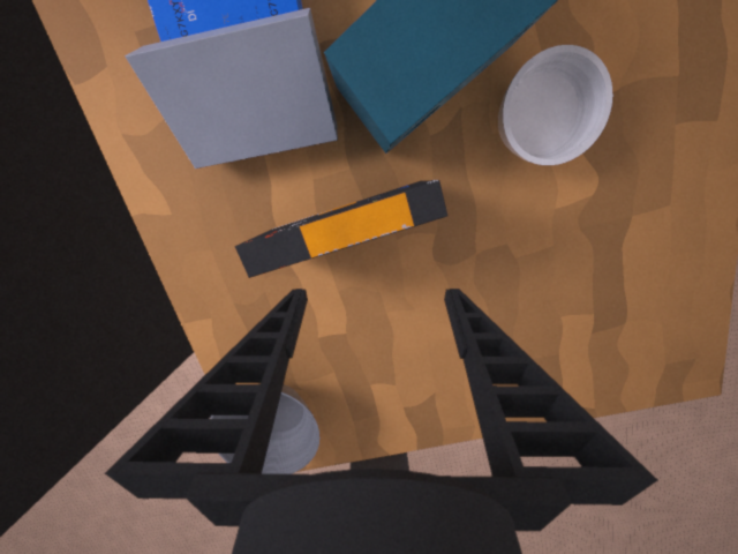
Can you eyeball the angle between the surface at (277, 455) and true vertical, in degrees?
~31°
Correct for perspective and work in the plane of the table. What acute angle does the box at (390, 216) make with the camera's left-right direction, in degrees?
~17°
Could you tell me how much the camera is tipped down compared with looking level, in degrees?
~73°
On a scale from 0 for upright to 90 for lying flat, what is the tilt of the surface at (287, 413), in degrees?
~90°
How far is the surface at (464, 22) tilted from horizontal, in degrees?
~0°
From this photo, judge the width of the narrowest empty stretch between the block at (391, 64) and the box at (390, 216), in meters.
~0.028 meters
